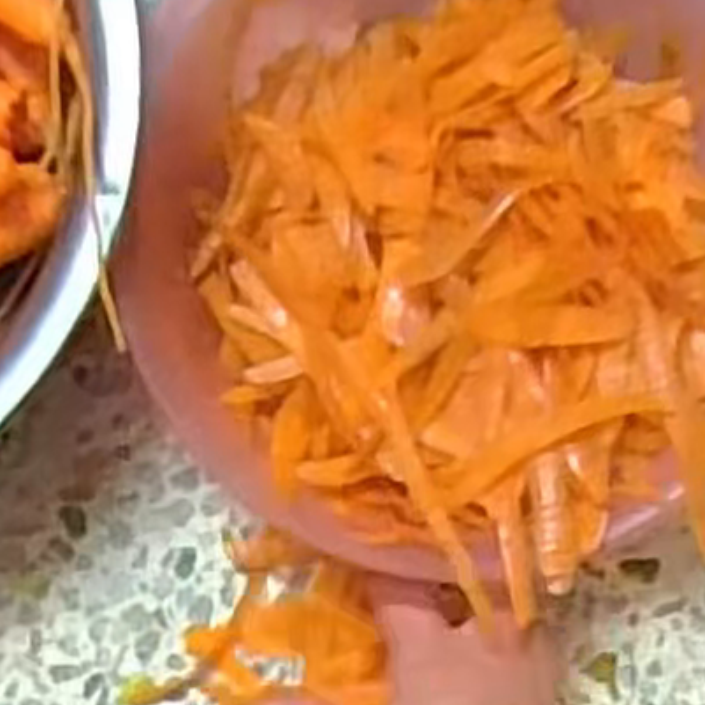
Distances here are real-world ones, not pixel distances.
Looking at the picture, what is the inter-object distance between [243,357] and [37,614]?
0.464 feet

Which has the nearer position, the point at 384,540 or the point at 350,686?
the point at 384,540

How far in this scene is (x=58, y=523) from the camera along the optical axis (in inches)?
22.16

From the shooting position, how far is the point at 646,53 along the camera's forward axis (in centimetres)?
53.7

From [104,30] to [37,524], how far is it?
0.672 ft

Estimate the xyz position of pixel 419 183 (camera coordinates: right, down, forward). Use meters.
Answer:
(0.025, -0.061, 0.506)

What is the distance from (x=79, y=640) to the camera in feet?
1.841

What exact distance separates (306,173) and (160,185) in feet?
0.185

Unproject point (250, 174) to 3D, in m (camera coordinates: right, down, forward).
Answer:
(-0.039, -0.067, 0.533)

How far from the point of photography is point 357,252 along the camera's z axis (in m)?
0.512

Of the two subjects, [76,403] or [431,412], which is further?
[76,403]

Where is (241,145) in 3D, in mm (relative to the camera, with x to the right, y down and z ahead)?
(-42, -79, 535)

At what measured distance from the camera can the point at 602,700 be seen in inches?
22.62

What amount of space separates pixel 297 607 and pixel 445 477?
4.30 inches

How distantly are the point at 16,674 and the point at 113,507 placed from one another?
0.080m

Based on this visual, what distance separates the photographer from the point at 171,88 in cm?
49.3

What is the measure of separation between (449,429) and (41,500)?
0.178 meters

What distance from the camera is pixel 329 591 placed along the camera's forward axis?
566 mm

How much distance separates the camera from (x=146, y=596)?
1.849ft

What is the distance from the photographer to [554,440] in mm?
481

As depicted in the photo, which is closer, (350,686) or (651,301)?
(651,301)
